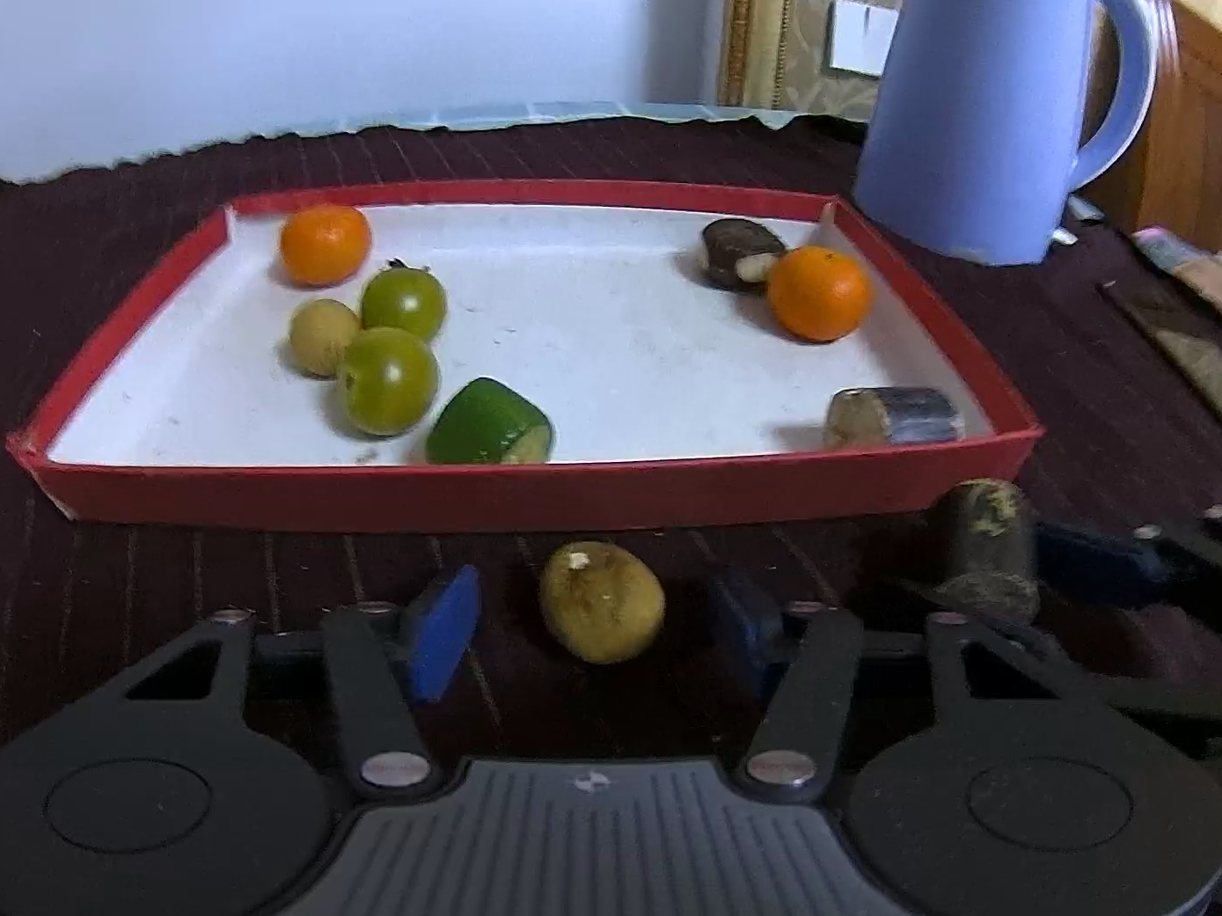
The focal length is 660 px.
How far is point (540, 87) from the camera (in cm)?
79.0
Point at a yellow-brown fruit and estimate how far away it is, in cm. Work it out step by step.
Location: (602, 603)
Endpoints: (539, 603), (665, 603)
Span in pixels = 665 - 539 = 126 px
True span: about 2.9 cm
Distance = focal length * true span / span in pixels = 660 * 2.9 / 126 = 15.2 cm
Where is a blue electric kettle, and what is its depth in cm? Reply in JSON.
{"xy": [993, 88], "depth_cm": 30.0}
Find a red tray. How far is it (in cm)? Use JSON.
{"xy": [509, 497], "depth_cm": 16.4}
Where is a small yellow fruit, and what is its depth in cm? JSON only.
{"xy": [322, 336], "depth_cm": 22.2}
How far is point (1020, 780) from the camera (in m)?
0.050
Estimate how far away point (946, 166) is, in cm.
33.9
